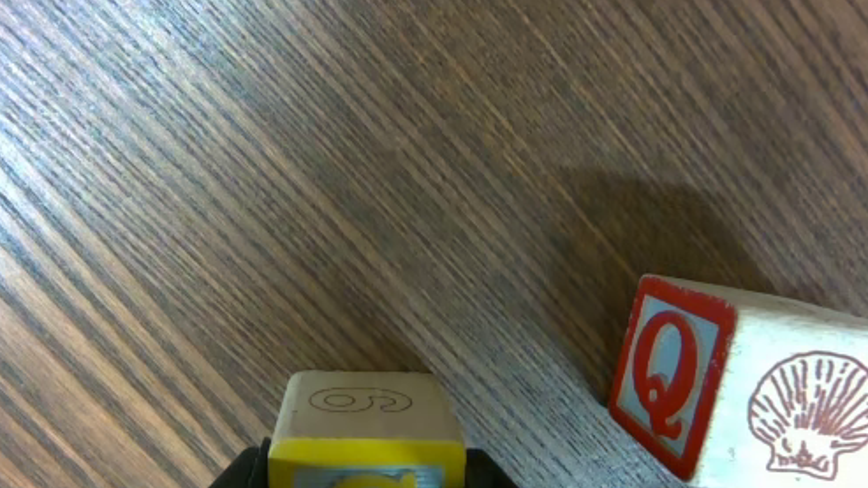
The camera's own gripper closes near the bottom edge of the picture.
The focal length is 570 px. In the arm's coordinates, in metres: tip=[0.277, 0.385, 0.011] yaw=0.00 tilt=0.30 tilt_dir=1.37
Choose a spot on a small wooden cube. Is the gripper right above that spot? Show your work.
Small wooden cube: pixel (365, 464)
Spot straight below the gripper: (365, 475)
Error right in the image ≈ -0.001 m
Error up in the image ≈ 0.008 m
Image right, in the arm's axes = (cos(yaw), sin(yaw)) = (cos(0.00), sin(0.00)) = (1.000, 0.000)
Image up, in the arm's axes = (-sin(yaw), cos(yaw)) = (0.000, 1.000)
Move = error right × image right + error up × image up = -0.001 × (1.000, 0.000) + 0.008 × (0.000, 1.000) = (-0.001, 0.008) m
New position = tip + move = (0.277, 0.385) + (-0.001, 0.008) = (0.276, 0.393) m
Length of the move = √((-0.001)² + 0.008²) = 0.008 m
Lined up (within 0.02 m)? 0.008 < 0.02, so yes
